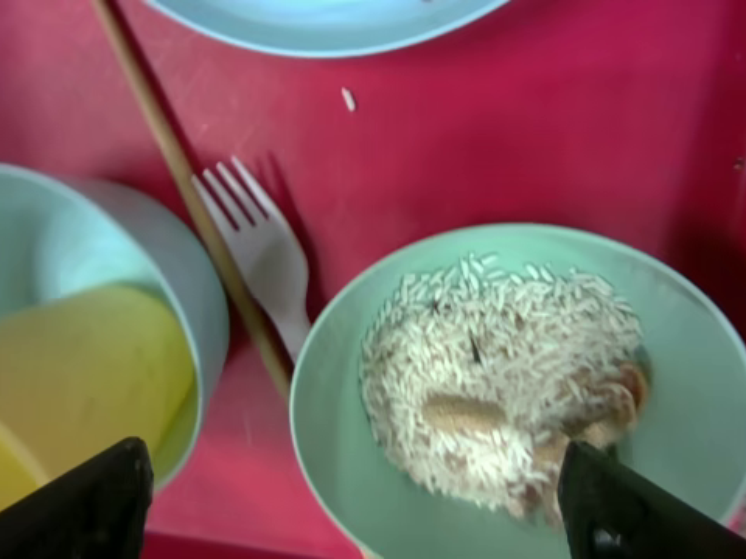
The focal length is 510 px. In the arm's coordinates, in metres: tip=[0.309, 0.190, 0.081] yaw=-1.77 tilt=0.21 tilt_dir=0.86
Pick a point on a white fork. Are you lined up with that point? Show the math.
White fork: pixel (269, 267)
Spot straight below the gripper: (400, 304)
Offset right in the image ≈ -0.047 m
Offset up in the image ≈ 0.010 m
Image right, in the arm's axes = (cos(yaw), sin(yaw)) = (cos(-1.77), sin(-1.77)) = (-0.198, -0.980)
Image up, in the arm's axes = (-sin(yaw), cos(yaw)) = (0.980, -0.198)
Move = offset right × image right + offset up × image up = -0.047 × (-0.198, -0.980) + 0.010 × (0.980, -0.198) = (0.019, 0.044) m
Target = tip + move = (0.309, 0.190) + (0.019, 0.044) = (0.328, 0.234) m
Distance to move = √(0.019² + 0.044²) = 0.048 m
Lined up (within 0.02 m)? 0.048 ≥ 0.02, so no
